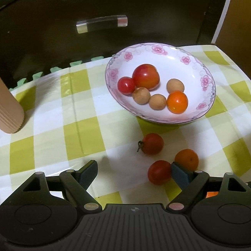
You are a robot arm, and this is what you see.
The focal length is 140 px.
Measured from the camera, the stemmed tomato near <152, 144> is 17cm away.
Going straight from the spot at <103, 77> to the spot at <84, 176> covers 19cm.
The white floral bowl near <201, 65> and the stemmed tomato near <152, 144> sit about 18cm from each other.
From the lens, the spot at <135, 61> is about 25cm away.
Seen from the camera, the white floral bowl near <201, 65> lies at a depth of 23cm.
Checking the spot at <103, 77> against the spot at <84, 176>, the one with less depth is the spot at <84, 176>.
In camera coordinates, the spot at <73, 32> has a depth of 22cm.
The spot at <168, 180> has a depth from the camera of 16cm.
